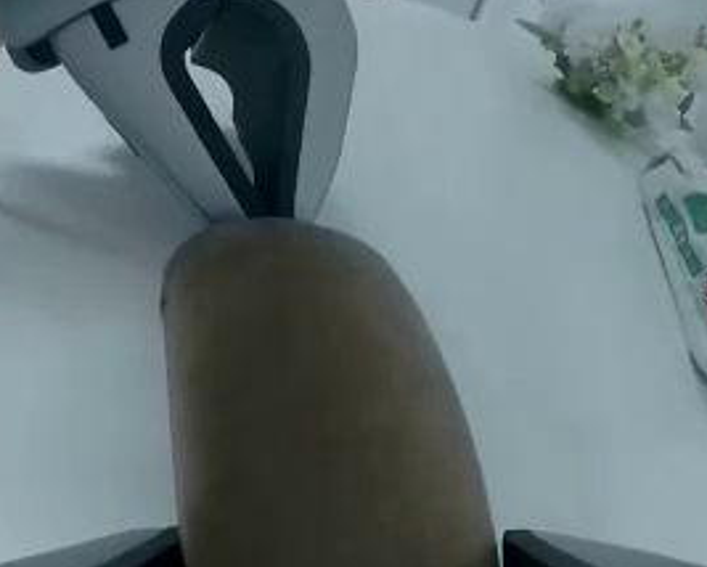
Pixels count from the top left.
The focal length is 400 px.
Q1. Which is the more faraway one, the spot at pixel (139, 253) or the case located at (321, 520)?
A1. the spot at pixel (139, 253)

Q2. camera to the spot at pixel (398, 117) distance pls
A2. 9.6 in

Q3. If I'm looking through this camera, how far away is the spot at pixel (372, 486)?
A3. 3.0 in

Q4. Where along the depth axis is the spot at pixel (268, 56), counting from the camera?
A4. 5.3 in

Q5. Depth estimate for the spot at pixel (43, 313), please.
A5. 5.2 in

